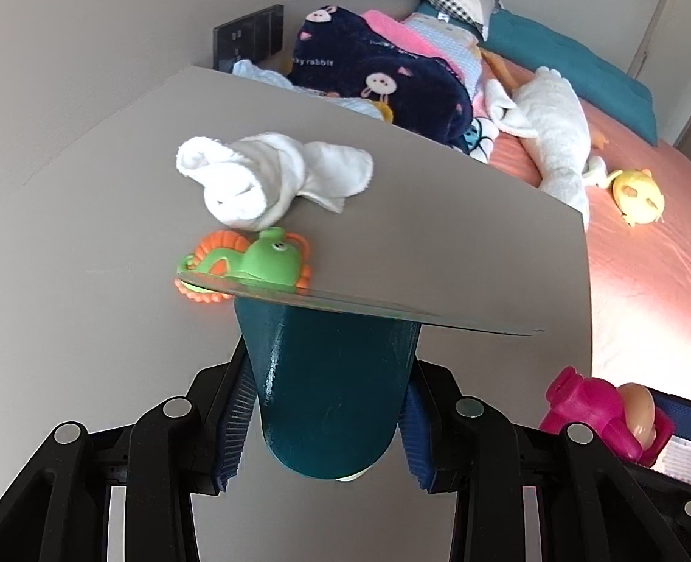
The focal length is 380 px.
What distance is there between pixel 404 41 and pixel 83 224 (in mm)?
557

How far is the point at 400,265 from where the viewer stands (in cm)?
25.5

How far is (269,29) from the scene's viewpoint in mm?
472

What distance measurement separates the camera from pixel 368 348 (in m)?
0.087

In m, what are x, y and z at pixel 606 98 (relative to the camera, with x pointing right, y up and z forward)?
(1.286, 0.840, 1.326)

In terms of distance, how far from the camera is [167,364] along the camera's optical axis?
0.608 ft

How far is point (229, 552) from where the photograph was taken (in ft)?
0.451

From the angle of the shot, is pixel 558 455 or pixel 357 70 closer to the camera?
pixel 558 455

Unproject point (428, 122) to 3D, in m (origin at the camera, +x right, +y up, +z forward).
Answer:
(0.119, 0.221, 0.485)

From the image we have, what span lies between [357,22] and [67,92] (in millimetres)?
438

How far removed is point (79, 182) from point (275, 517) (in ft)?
0.928

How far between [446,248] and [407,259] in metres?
0.036

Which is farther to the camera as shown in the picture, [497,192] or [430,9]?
[430,9]

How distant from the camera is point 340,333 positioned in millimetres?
86

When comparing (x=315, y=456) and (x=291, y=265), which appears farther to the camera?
(x=291, y=265)

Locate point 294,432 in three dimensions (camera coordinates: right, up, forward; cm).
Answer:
(-1.3, -3.9, 9.0)

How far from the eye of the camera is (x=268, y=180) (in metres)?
0.208

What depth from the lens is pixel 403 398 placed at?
9.5cm

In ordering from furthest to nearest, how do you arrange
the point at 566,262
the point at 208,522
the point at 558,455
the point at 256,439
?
the point at 566,262 > the point at 256,439 > the point at 208,522 > the point at 558,455

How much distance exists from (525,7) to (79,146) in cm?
287.7

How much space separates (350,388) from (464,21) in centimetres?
178.1

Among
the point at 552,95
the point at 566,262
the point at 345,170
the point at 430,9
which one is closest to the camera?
the point at 345,170

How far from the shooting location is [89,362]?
173mm
